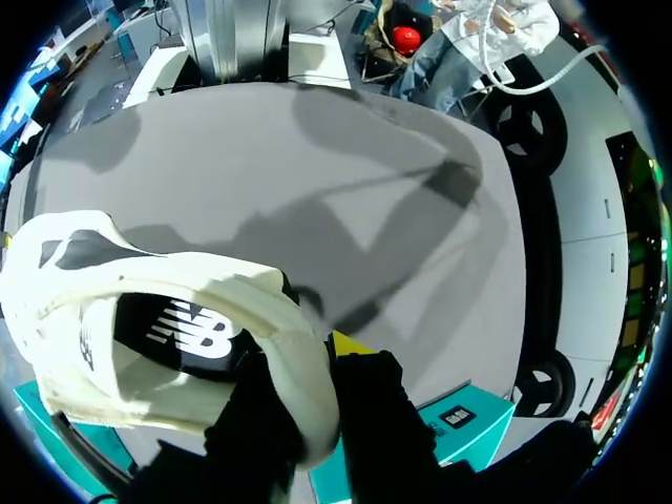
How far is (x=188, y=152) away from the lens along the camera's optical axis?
26.7 centimetres

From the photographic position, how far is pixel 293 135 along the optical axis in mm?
309

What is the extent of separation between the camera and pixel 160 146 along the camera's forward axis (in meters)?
0.254

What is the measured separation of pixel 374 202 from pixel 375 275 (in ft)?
0.365

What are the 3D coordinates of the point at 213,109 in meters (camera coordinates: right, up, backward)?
(-0.188, 0.234, -0.281)

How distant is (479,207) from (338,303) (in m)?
0.371

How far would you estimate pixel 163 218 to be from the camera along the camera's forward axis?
0.824 feet

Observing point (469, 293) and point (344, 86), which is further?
point (344, 86)

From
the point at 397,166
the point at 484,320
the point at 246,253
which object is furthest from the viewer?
the point at 484,320

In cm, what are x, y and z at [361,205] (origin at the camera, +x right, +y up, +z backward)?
(5.2, 6.7, -32.4)

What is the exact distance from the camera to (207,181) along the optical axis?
272 millimetres

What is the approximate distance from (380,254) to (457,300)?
0.188 meters

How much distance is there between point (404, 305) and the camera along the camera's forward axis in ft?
1.069

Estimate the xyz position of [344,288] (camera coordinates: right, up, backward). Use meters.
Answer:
(0.025, -0.053, -0.305)

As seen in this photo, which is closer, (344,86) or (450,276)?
(450,276)

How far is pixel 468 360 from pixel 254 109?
0.625 metres

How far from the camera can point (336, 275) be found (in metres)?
0.304

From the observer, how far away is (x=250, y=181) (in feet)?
0.945

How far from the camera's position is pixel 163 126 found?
25.6 centimetres

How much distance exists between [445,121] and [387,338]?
0.484 metres

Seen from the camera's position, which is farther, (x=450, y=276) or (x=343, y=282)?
(x=450, y=276)

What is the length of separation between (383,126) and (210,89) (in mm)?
327

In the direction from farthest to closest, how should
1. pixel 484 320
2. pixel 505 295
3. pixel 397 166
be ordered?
pixel 505 295 → pixel 484 320 → pixel 397 166
